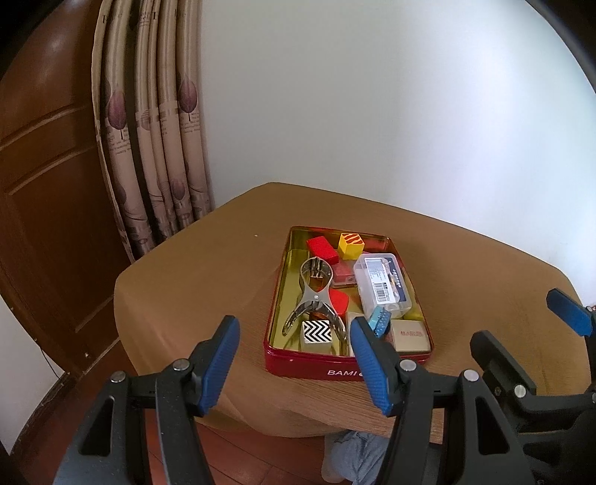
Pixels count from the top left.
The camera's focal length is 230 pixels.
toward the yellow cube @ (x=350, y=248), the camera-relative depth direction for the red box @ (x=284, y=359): farther
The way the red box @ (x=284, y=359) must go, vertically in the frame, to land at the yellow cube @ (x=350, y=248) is up.
